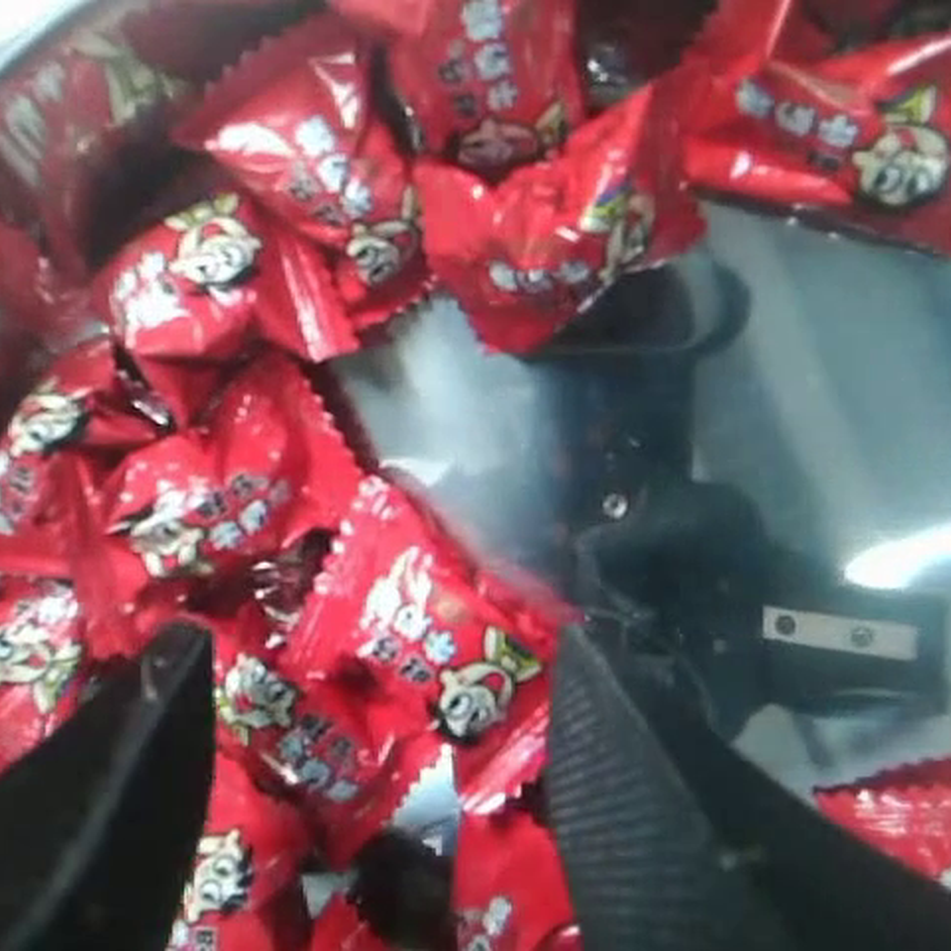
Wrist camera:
To grab the candy at (484,80), do I steer left or right?
=> My answer: right.
up or down in the cam view to aim at the candy at (484,80)
=> Up in the wrist-cam view.
Question for the scene: gripper goes 0.03 m ahead in its facing direction — is the candy at (484,80) still beyond it? Reply YES or NO.
=> NO
